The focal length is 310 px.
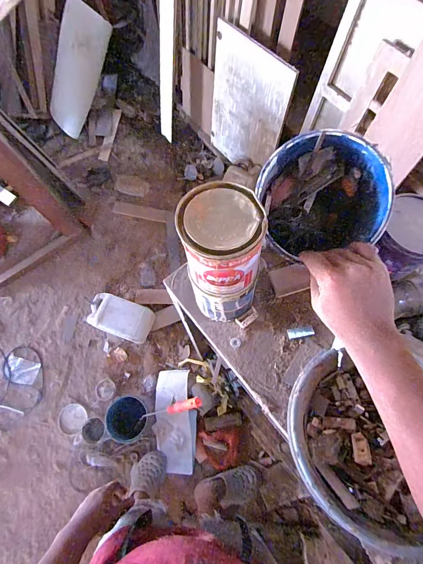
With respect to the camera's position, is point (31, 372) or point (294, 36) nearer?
point (294, 36)

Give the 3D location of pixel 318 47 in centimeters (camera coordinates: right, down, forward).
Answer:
(51.9, -114.2, 150.9)

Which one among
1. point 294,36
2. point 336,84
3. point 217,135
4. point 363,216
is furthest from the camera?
point 217,135

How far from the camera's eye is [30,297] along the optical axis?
172.2 cm

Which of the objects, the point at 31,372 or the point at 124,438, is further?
the point at 31,372

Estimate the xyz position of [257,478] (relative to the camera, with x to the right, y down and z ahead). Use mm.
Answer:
(197, 833, 1315)

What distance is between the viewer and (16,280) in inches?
68.52

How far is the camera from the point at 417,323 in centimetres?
50.5

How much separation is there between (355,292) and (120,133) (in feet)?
7.176

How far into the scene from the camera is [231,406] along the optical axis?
135.5 centimetres

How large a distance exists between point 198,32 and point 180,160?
0.667 m

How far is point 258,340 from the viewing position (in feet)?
1.829

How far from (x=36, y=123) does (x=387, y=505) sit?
2.690m

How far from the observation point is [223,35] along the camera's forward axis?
1.405 metres

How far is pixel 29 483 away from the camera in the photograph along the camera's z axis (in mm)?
1413

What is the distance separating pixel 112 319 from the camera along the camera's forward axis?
157.4 cm

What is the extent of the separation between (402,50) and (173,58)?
4.054 ft

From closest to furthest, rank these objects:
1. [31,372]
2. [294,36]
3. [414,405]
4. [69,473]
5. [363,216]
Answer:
1. [414,405]
2. [363,216]
3. [294,36]
4. [69,473]
5. [31,372]

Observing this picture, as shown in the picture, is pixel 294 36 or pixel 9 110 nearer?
pixel 294 36

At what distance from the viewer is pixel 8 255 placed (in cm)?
179.0

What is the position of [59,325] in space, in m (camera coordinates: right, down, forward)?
(-0.821, 0.236, 1.681)

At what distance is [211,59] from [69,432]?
197.3 centimetres

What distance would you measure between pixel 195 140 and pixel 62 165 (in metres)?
0.902
